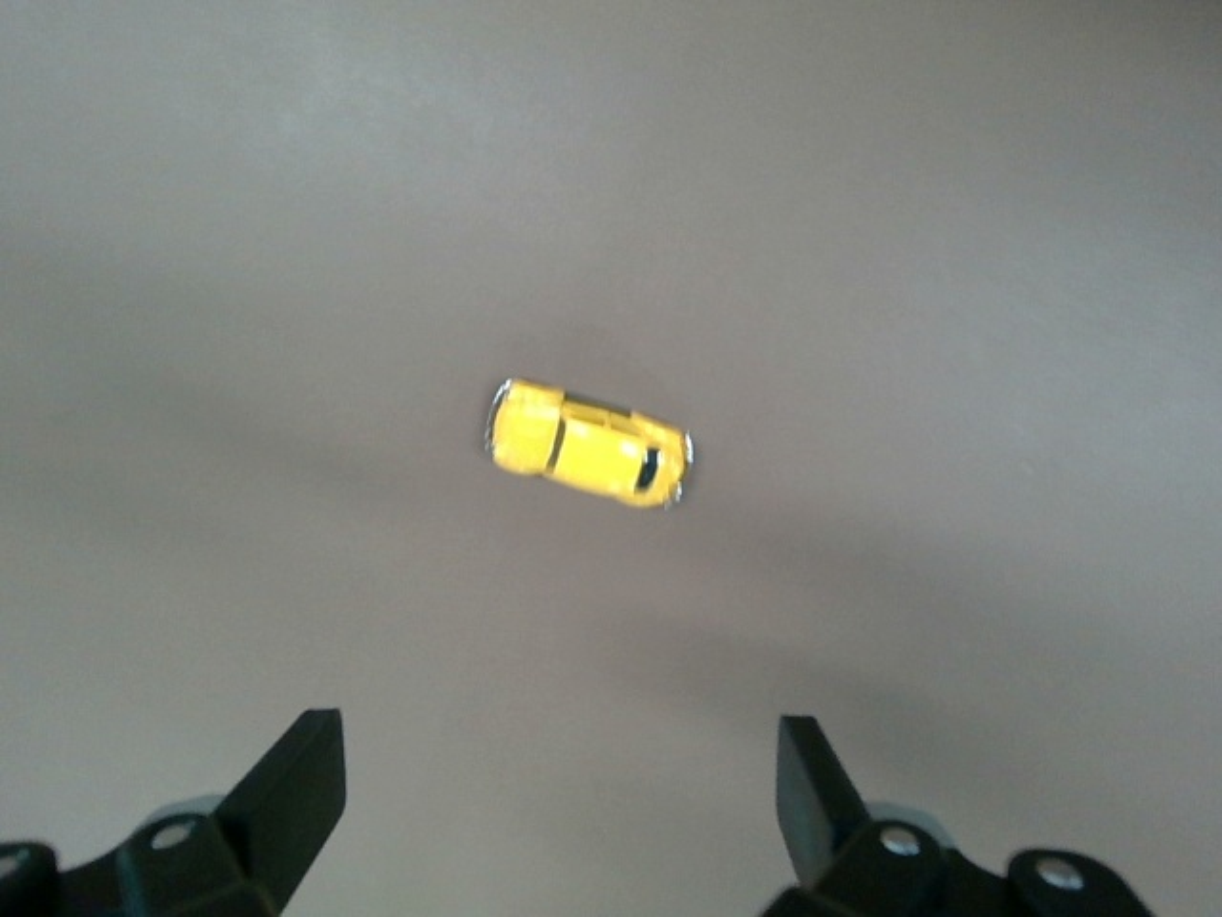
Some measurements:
The real width of the yellow beetle car is roughly 5 centimeters.
